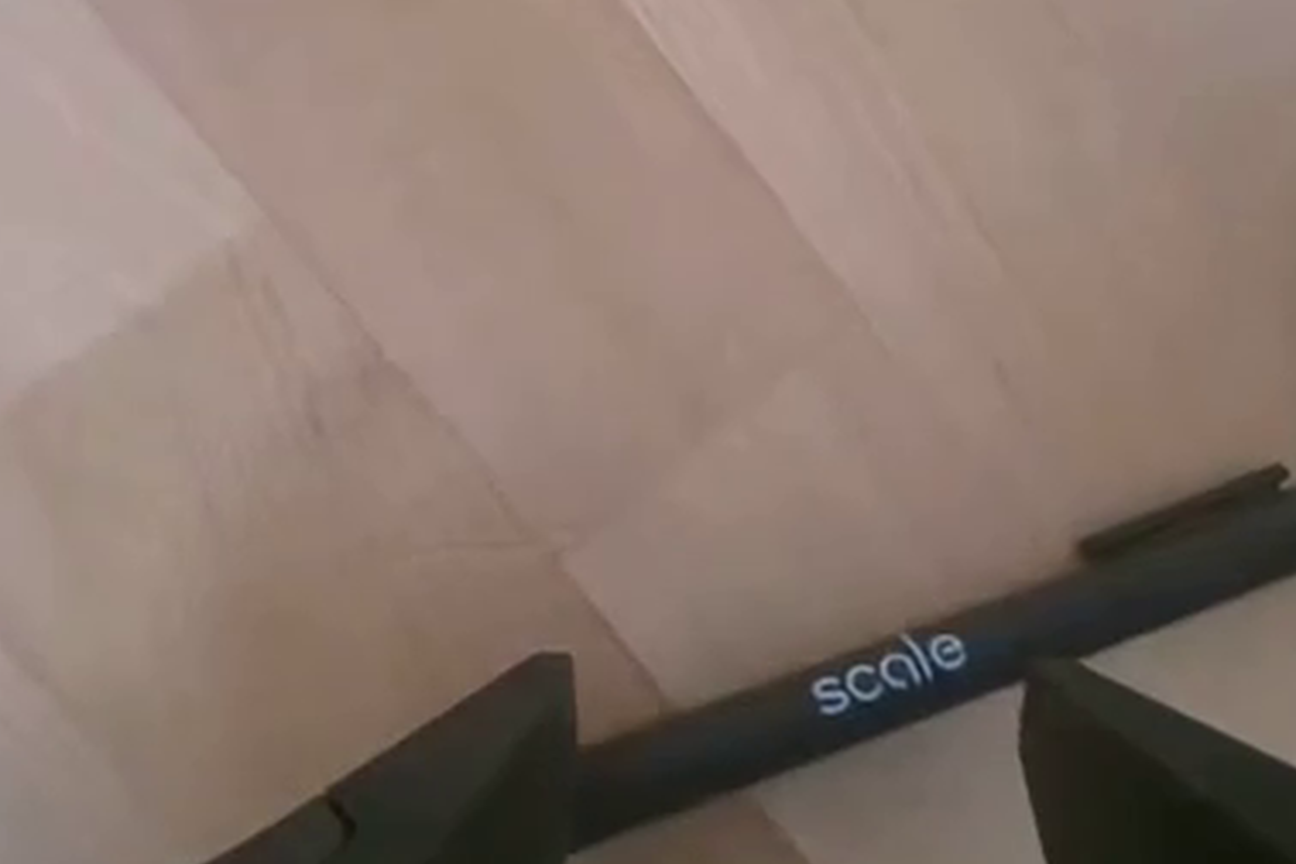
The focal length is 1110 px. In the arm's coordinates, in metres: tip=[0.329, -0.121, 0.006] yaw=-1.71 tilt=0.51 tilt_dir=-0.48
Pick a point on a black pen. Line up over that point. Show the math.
Black pen: pixel (989, 649)
Where the gripper would land: (792, 725)
Gap right in the image ≈ 0.023 m
Gap up in the image ≈ 0.009 m
Image right, in the arm's axes = (cos(yaw), sin(yaw)) = (cos(-1.71), sin(-1.71)) = (-0.139, -0.990)
Image up, in the arm's axes = (-sin(yaw), cos(yaw)) = (0.990, -0.139)
Move = gap right · image right + gap up · image up = 0.023 · (-0.139, -0.990) + 0.009 · (0.990, -0.139) = (0.006, -0.024) m
Target = tip + move = (0.329, -0.121) + (0.006, -0.024) = (0.335, -0.145) m
Length of the move = √(0.006² + (-0.024)²) = 0.025 m
Lined up before the move (within 0.02 m)? 0.025 ≥ 0.02, so no
